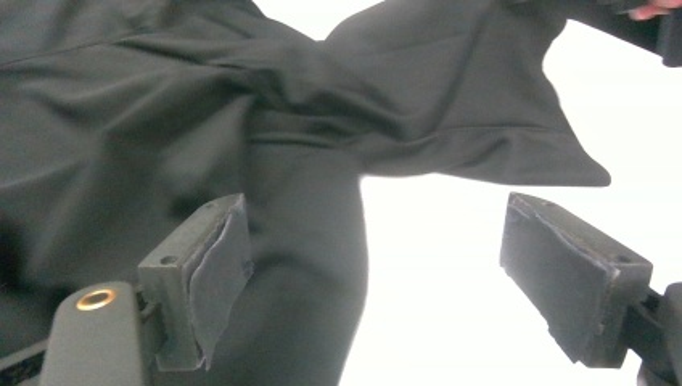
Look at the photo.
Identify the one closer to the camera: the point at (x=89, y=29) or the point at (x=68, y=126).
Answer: The point at (x=68, y=126)
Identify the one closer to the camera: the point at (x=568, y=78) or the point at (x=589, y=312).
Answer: The point at (x=589, y=312)
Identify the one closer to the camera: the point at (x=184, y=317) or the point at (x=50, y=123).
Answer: The point at (x=184, y=317)
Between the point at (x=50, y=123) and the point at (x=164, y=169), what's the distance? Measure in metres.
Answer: 0.071 m
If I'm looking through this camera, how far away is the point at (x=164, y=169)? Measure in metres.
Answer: 0.181 m
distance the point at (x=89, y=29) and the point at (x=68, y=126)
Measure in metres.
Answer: 0.099 m
